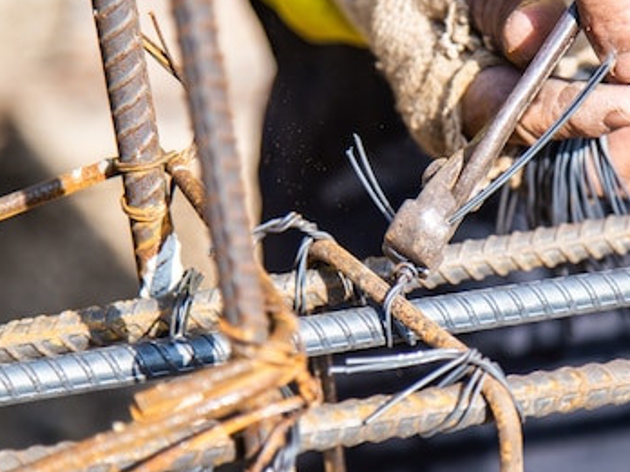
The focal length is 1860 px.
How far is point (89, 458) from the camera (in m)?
0.500
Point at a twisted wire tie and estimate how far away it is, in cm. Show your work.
Pixel: (142, 170)
Edge pixels: (140, 221), (151, 158)
Apparent size = sqrt((151 - 140)^2 + (221 - 158)^2) = 64 px
Real size ≈ 2.2 cm
Distance from the camera = focal length * real size / apparent size = 1860 * 2.2 / 64 = 63.9 cm
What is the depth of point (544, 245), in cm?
67.1
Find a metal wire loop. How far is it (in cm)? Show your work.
Pixel: (433, 378)
Edge pixels: (332, 371), (509, 386)
Apparent size = sqrt((509 - 332)^2 + (386 - 371)^2) = 178 px
Real size ≈ 5.4 cm
Distance from the camera = focal length * real size / apparent size = 1860 * 5.4 / 178 = 56.4 cm
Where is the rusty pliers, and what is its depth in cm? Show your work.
Pixel: (471, 163)
Edge pixels: (399, 261), (576, 8)
Apparent size = sqrt((576 - 399)^2 + (261 - 8)^2) = 309 px
Real size ≈ 10.2 cm
Distance from the camera = focal length * real size / apparent size = 1860 * 10.2 / 309 = 61.4 cm
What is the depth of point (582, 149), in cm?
69.8
